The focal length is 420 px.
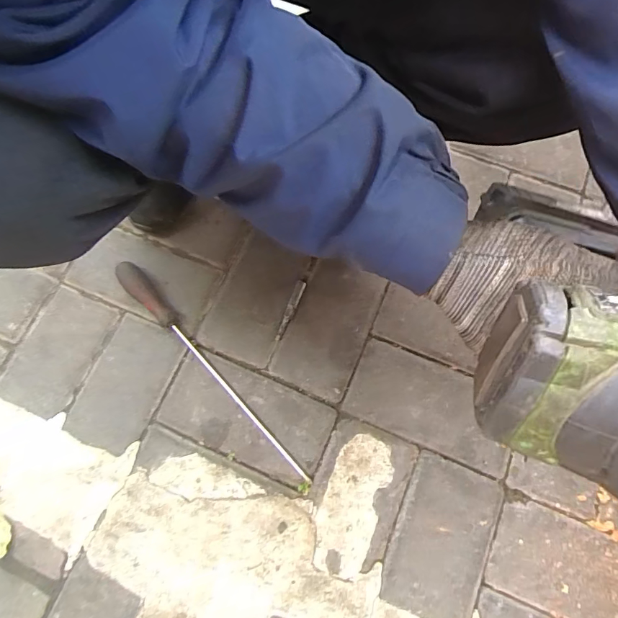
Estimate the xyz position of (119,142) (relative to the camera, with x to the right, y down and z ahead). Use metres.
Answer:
(-0.097, -0.085, 0.214)

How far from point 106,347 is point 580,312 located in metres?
0.528

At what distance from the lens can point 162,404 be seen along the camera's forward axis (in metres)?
0.509

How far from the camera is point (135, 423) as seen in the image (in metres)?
0.500

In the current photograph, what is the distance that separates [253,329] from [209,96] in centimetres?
34.7

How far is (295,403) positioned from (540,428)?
37.3 centimetres

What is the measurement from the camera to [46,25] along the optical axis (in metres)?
0.183

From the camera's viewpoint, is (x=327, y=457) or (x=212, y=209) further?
(x=212, y=209)

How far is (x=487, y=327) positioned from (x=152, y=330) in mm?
435

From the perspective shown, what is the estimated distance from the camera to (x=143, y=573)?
1.448 ft

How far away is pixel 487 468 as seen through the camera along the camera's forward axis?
1.569ft

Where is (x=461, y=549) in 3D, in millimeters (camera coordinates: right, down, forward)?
(162, 255, 445)

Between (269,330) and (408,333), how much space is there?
0.176m

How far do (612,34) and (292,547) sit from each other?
480 mm

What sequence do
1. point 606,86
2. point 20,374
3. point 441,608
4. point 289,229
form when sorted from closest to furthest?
point 606,86 < point 289,229 < point 441,608 < point 20,374

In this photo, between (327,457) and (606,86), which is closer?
(606,86)

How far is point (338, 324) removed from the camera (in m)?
0.534

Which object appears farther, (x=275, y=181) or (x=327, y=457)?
(x=327, y=457)

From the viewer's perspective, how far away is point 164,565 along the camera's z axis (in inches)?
17.46

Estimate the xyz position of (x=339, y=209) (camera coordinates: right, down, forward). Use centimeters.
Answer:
(1.6, -5.3, 22.3)

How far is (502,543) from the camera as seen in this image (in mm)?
452

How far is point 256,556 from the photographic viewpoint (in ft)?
1.458

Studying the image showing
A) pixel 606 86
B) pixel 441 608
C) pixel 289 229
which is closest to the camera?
pixel 606 86
